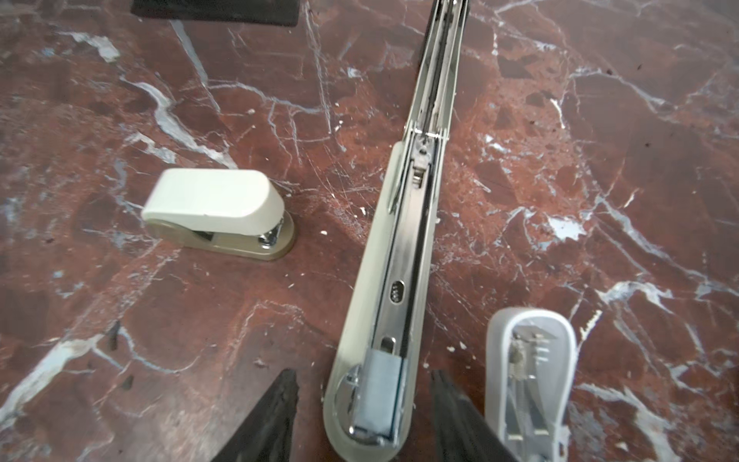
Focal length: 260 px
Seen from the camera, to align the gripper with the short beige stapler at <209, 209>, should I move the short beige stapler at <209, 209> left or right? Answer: right
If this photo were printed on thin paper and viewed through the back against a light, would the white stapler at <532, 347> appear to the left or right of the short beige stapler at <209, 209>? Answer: left
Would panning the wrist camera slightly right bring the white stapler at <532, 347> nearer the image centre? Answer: yes
